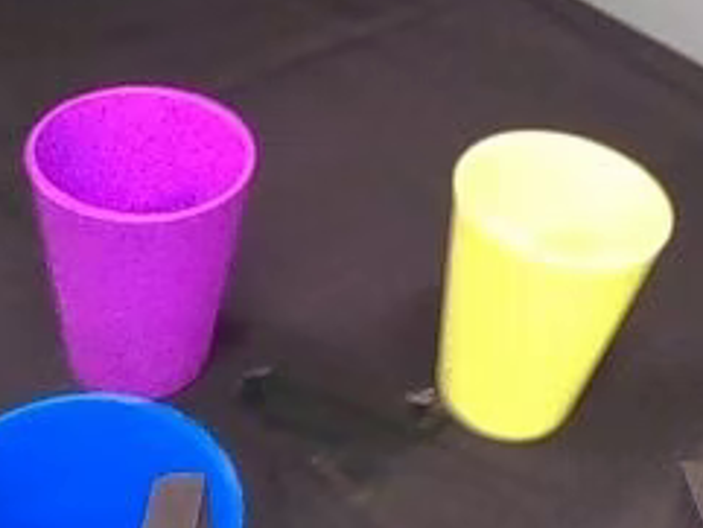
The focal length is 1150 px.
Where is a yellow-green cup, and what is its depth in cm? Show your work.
Position in the image: (564, 226)
Edges: (544, 436), (568, 134)
Size in pixels = √((568 - 544)² + (436 - 134)²) = 303 px
True size ≈ 9.5 cm
Distance from the camera = focal length · true size / size in pixels = 1150 · 9.5 / 303 = 36.1 cm
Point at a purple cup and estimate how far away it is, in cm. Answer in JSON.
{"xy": [141, 167], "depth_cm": 36.1}
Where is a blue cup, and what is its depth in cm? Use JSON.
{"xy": [30, 509], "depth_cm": 25.8}
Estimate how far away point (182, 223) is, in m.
0.305
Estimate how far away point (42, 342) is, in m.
0.371
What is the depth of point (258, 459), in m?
0.345
